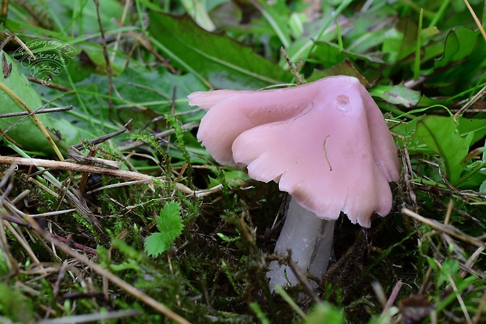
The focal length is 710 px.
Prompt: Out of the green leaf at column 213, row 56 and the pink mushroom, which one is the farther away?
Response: The green leaf

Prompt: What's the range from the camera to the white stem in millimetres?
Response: Roughly 171 mm

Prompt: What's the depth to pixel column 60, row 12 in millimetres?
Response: Roughly 259 mm

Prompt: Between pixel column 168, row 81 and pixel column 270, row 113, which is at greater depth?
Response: Pixel column 168, row 81

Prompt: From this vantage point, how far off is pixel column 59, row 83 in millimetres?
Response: Roughly 227 mm

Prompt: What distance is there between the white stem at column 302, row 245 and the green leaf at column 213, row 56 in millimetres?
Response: Roughly 90 mm

